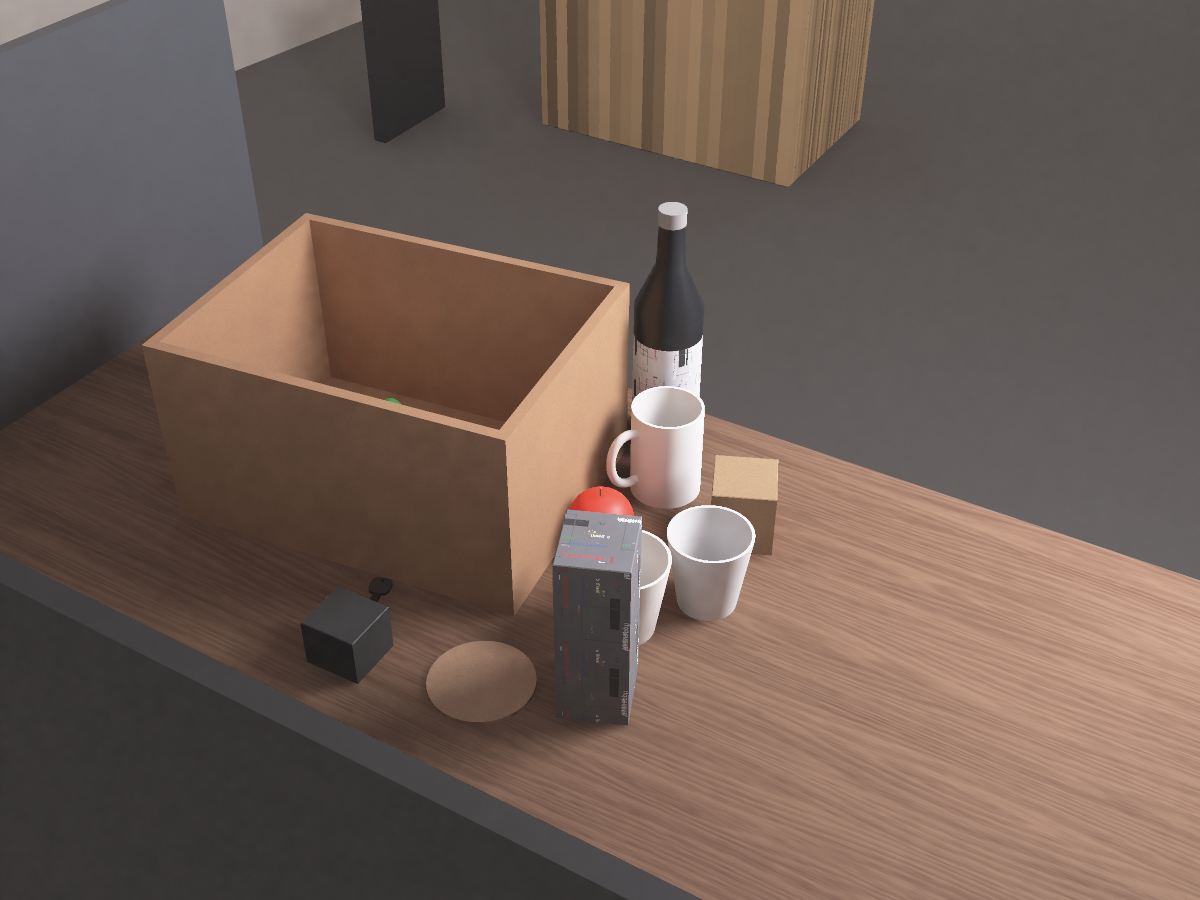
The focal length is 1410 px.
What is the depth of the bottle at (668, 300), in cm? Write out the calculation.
Real size: about 20.3 cm
Opposite edges: (667, 385), (671, 202)
Size in pixels = sqrt((671 - 667)^2 + (385 - 202)^2) = 183 px
Distance from the camera = focal length * real size / size in pixels = 1410 * 20.3 / 183 = 156.4 cm
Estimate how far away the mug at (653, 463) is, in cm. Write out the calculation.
Real size: about 13.0 cm
Opposite edges: (651, 506), (658, 387)
Size in pixels = sqrt((658 - 651)^2 + (506 - 387)^2) = 119 px
Distance from the camera = focal length * real size / size in pixels = 1410 * 13.0 / 119 = 154.0 cm
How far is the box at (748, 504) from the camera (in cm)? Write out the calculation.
Real size: about 6.7 cm
Opposite edges: (711, 502), (776, 507)
Size in pixels = sqrt((776 - 711)^2 + (507 - 502)^2) = 65 px
Distance from the camera = focal length * real size / size in pixels = 1410 * 6.7 / 65 = 145.3 cm
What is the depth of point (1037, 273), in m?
3.481
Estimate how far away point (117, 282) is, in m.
1.734
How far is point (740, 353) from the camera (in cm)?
319.4
